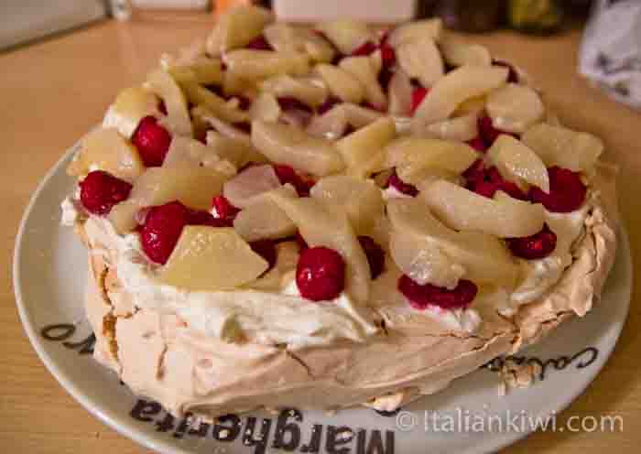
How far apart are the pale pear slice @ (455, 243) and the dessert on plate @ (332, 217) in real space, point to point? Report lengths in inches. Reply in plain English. The distance from the pale pear slice @ (455, 243) to the dessert on plate @ (332, 217) is 2.0 inches.
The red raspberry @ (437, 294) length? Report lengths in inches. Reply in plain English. Judging from the image, the red raspberry @ (437, 294) is about 1.2 inches long.
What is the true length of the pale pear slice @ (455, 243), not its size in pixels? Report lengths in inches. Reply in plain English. The length of the pale pear slice @ (455, 243) is about 2.3 inches.
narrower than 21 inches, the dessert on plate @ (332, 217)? Yes
